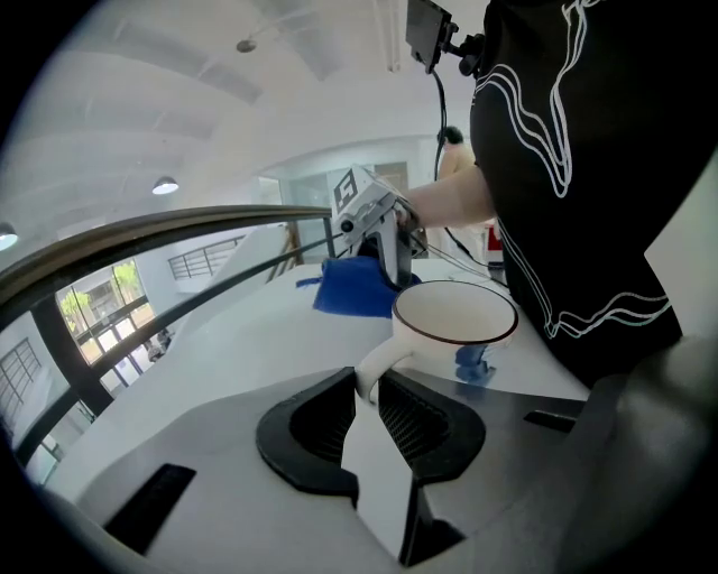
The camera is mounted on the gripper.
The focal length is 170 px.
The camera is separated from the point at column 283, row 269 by 113 inches.
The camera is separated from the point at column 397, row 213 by 8 inches.
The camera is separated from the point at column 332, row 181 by 161 inches.
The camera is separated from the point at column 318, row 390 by 3 inches.
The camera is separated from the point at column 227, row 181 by 106 inches.
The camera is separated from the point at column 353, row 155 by 128 inches.
